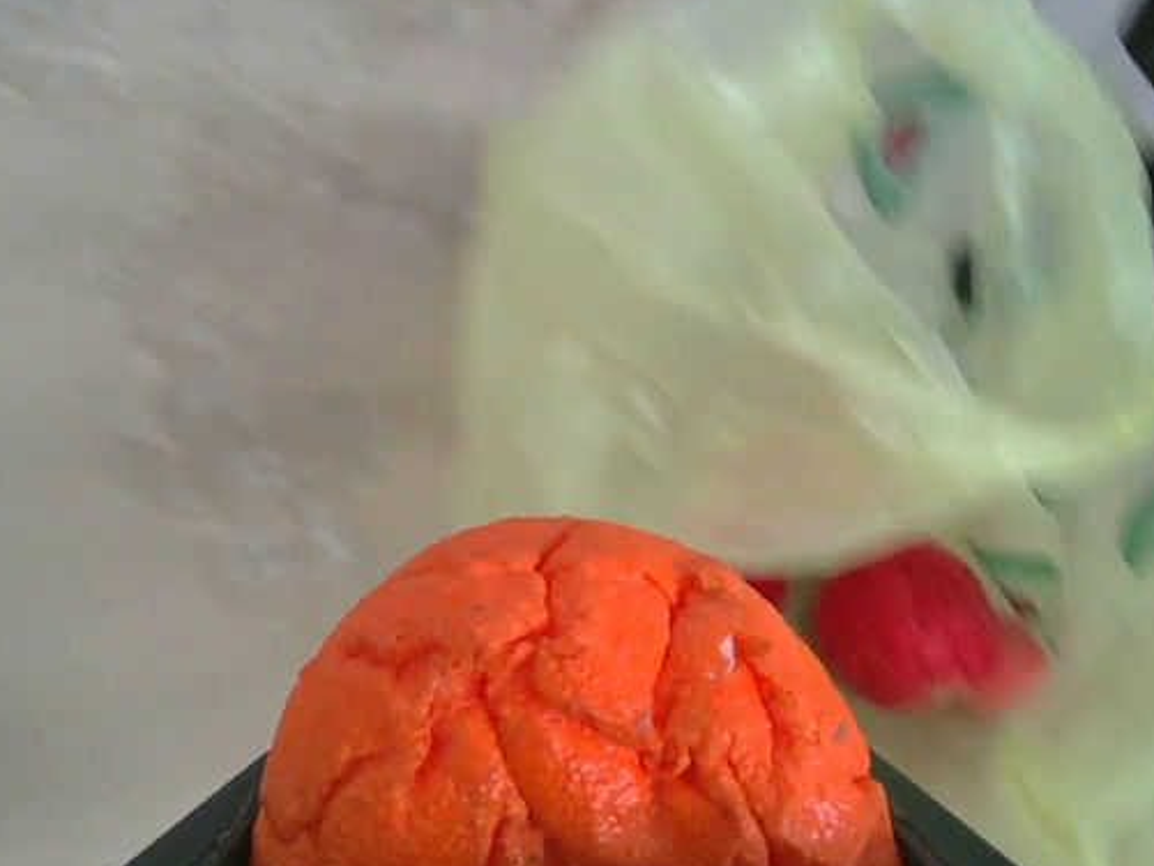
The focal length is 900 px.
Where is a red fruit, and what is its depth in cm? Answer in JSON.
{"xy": [908, 623], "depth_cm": 33.0}
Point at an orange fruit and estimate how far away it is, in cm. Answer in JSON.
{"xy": [577, 802], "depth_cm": 6.9}
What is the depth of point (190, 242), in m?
0.345
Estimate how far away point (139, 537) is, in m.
0.281
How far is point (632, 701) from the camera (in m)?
0.075
